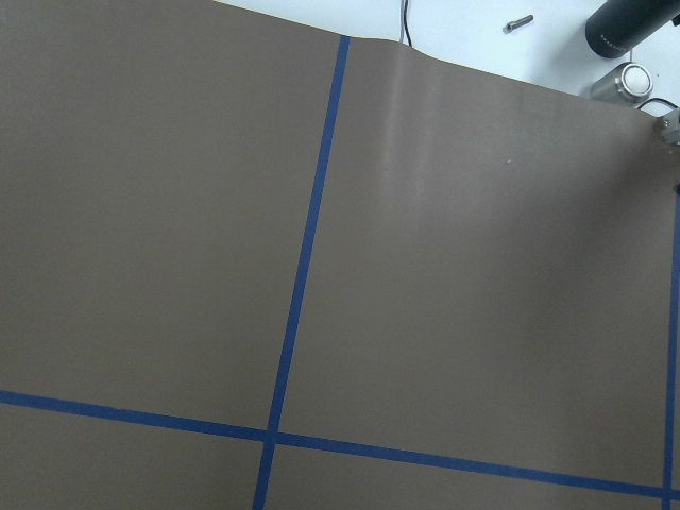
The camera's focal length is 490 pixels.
From the lens, the surface at [521, 388] is about four hundred eighty-one millimetres away.
From the lens, the surface at [204, 78] is about four hundred seventy-four millimetres away.
From the lens, the surface at [175, 361] is about four hundred thirty-two millimetres away.
From the lens, the surface at [405, 98] is about five hundred seven millimetres away.
From the lens, the surface at [239, 134] is about four hundred seventy-two millimetres away.
From the lens, the surface at [480, 468] is about four hundred sixty-three millimetres away.
Seen from the camera, the surface at [546, 313] lies at a depth of four hundred ninety-seven millimetres.
